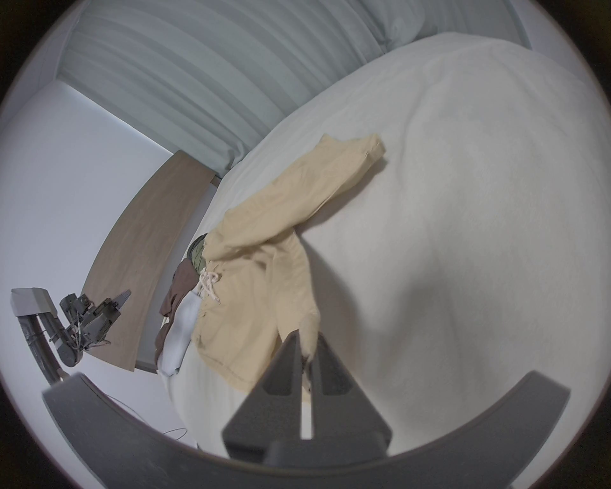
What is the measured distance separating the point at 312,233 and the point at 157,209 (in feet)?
3.81

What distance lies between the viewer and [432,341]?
8.2 cm

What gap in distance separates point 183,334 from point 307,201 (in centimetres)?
46.8

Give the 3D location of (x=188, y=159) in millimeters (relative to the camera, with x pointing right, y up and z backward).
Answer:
(-955, 702, -1086)

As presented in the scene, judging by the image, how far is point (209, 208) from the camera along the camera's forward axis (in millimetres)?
1020

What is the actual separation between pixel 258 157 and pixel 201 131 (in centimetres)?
70.5

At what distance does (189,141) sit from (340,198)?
4.647ft

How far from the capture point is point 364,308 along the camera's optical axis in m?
0.13

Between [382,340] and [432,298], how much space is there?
0.05 metres

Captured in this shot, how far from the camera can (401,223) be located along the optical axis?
0.13 metres

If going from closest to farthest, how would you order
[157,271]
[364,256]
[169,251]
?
[364,256] < [157,271] < [169,251]

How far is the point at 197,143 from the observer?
3.286 feet

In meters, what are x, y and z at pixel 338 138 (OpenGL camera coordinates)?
(0.065, 0.210, -0.290)

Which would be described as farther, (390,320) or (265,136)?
(265,136)

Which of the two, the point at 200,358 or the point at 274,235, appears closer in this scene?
the point at 274,235

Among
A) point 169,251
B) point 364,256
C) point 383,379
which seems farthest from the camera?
point 169,251

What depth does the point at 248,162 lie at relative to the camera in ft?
2.84

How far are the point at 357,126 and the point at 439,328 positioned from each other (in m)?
0.34

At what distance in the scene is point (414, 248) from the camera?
4.65 inches

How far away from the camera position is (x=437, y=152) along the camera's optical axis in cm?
13.0

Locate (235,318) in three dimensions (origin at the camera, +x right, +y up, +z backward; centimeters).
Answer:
(-11.0, -11.5, -23.4)

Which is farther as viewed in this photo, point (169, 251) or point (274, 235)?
point (169, 251)

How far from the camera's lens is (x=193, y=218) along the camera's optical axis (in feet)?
3.39
